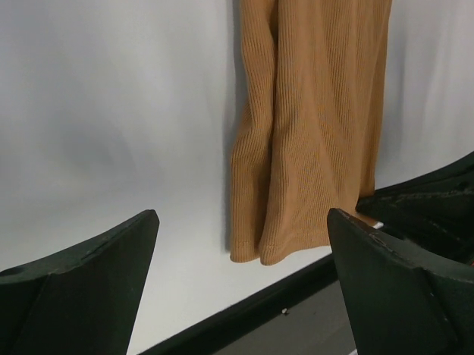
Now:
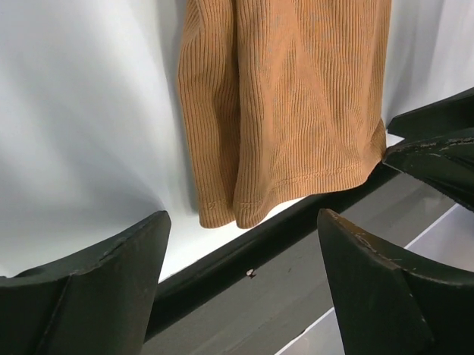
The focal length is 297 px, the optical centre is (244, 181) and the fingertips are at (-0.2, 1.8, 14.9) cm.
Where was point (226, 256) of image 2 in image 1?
[265, 297]
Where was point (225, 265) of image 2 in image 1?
[265, 303]
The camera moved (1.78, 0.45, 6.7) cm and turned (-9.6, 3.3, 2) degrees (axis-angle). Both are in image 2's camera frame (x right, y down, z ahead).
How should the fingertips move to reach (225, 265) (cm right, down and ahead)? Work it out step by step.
Same point in image 1: (265, 303)
Lens distortion: small
Corrected for the turn = (265, 303) rotated by (9.6, -3.3, -2) degrees = (250, 247)
Shift in x = 250 - 225 = 25 px
Pixels from centre = 250 - 244 = 6 px
Depth = (focal length × move right - pixels from centre × move ahead) / shift = (297 × 1.78 - 6 × 6.7) / 25 = (528.66 - 40.2) / 25 = 488.46 / 25 = 19.5 cm
Right of the camera = (x - centre x) × depth / focal length = (225 - 244) × 19.5 / 297 = -1.2 cm
Down from the camera = (y - centre y) × depth / focal length = (265 - 181) × 19.5 / 297 = 5.5 cm
Offset = (right, down, depth) - fingertips = (-1.2, 5.5, 19.5) - (-0.2, 1.8, 14.9) = (-1.0, 3.7, 4.6) cm
Between the fingers? no
